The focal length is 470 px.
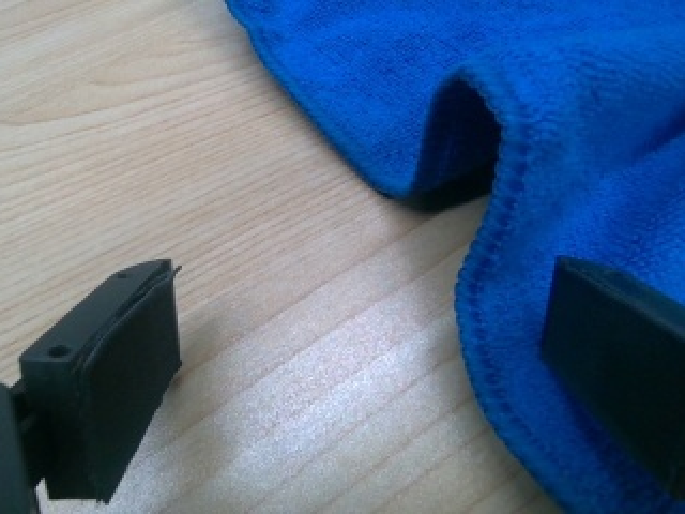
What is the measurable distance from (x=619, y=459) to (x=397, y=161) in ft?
0.268

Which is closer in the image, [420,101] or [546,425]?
[546,425]

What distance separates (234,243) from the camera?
0.385 ft

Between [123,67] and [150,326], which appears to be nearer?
[150,326]

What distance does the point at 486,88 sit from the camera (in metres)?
0.084

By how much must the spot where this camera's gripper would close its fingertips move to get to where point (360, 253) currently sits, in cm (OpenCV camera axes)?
(0.3, -0.8, 0.3)

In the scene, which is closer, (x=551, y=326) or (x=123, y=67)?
(x=551, y=326)

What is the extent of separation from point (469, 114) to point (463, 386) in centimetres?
5.6

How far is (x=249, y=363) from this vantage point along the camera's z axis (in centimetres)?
10.3

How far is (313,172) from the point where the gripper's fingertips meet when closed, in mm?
35

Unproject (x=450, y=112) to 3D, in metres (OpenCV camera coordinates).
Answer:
(0.021, -0.029, 0.094)

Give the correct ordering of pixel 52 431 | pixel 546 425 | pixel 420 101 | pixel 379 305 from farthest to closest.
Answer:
pixel 420 101, pixel 379 305, pixel 546 425, pixel 52 431

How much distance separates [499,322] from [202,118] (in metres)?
0.101

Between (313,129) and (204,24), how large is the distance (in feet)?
0.207

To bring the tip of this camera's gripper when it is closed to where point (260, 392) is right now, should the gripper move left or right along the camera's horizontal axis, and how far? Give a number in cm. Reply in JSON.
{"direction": "left", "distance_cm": 2.0}

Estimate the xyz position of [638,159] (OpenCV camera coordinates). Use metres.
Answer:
(0.067, -0.022, 0.109)

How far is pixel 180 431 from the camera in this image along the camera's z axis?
0.315 ft

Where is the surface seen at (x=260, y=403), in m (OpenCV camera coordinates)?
(-0.018, 0.032, 0.099)

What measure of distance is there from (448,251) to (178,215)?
0.071 metres

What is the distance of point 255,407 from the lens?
0.099m

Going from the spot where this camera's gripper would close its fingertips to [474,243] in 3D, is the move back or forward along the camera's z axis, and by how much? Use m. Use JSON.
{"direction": "back", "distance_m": 0.020}

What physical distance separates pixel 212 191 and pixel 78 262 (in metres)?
0.039

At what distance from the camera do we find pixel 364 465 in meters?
0.094

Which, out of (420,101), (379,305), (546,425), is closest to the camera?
(546,425)

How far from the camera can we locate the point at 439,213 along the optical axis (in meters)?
0.122

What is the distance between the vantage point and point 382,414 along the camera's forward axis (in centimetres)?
9.8

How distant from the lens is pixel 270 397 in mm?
100
